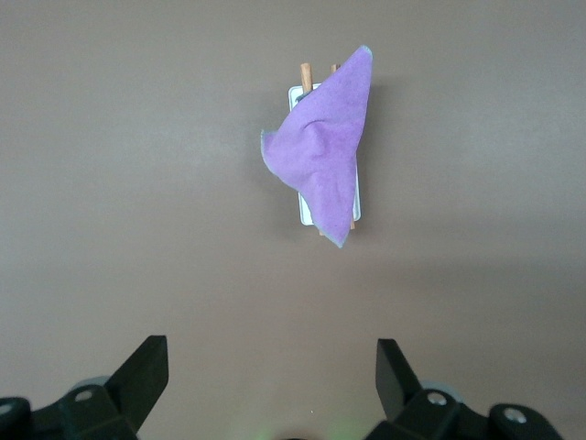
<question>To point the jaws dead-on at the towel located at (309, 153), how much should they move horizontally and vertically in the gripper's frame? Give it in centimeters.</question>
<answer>2.9 centimeters to the right, then 13.1 centimeters up.</answer>
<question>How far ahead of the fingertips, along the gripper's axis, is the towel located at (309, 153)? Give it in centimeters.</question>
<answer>Roughly 34.7 centimeters.</answer>
